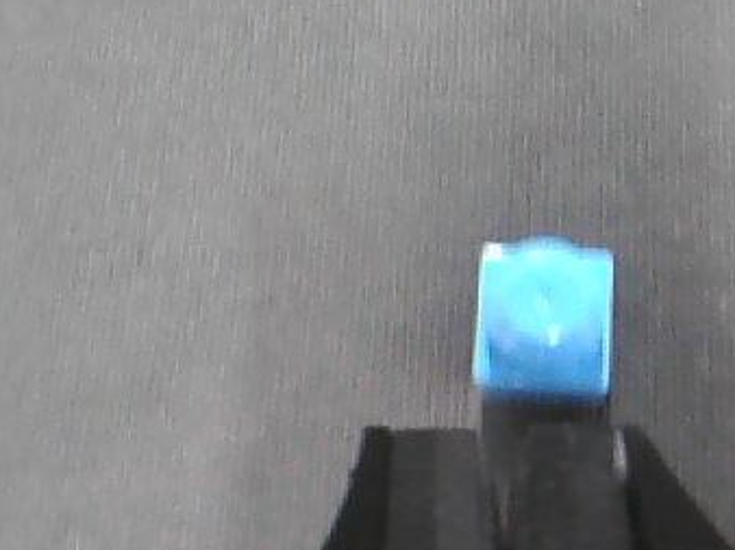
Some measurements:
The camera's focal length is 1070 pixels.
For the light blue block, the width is 3 centimeters.
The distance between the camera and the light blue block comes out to 25 centimeters.
